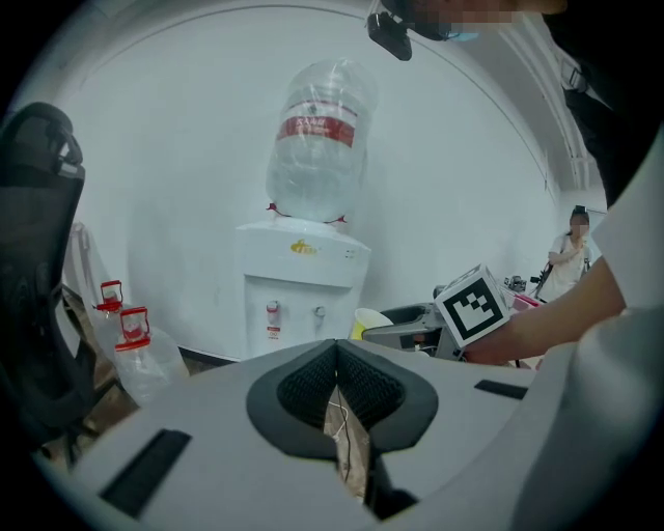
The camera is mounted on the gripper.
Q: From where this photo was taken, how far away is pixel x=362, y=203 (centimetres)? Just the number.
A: 58.1
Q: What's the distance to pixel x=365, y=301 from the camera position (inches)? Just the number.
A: 28.0
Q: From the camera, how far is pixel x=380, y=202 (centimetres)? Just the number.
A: 59.1
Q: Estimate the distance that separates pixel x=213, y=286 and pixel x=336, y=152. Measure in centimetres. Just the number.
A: 67.0
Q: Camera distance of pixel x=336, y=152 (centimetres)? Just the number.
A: 30.4
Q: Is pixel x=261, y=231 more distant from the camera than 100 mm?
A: yes
